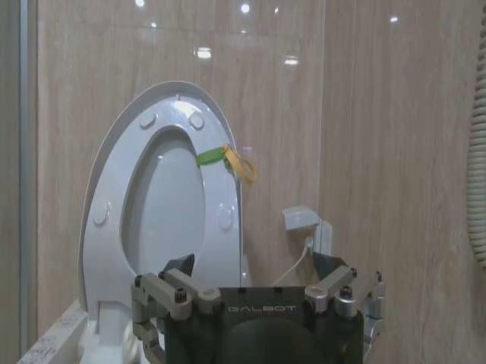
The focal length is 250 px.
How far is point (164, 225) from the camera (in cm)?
65.3
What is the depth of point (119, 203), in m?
0.603
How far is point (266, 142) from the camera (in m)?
0.967
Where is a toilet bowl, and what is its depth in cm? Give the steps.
Pixel: (157, 208)
Opposite edges: (83, 215), (240, 212)
Size in pixels = sqrt((240 - 83)^2 + (215 - 212)^2) = 157 px
Actual size ≈ 38.5 cm
Depth = focal length * actual size / size in pixels = 250 * 38.5 / 157 = 61.3 cm
